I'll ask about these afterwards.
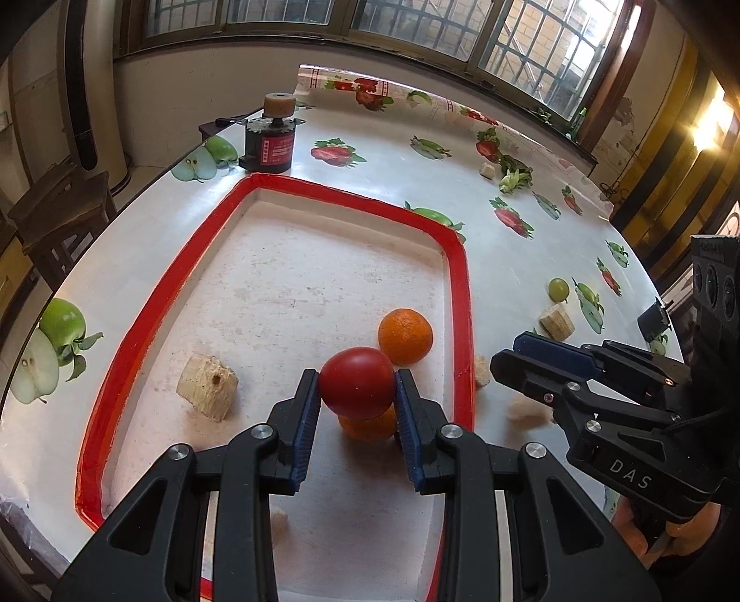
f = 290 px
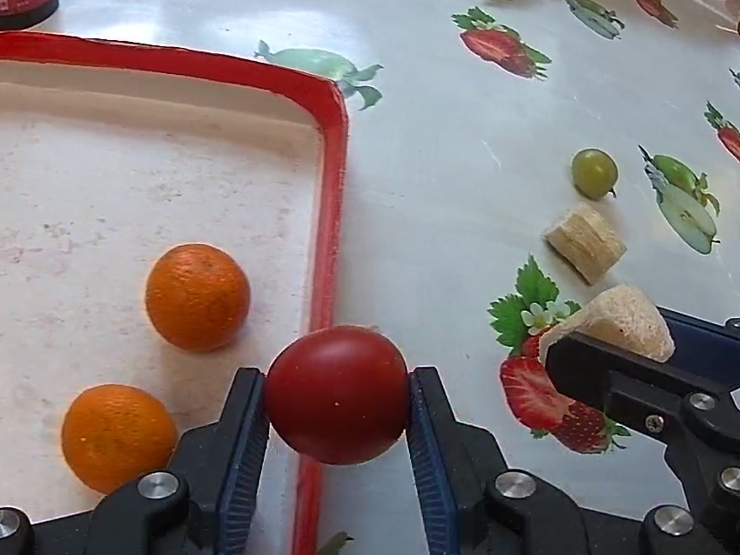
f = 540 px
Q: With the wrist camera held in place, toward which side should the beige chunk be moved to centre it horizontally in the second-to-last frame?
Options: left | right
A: right
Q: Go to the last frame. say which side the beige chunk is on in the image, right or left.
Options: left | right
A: right
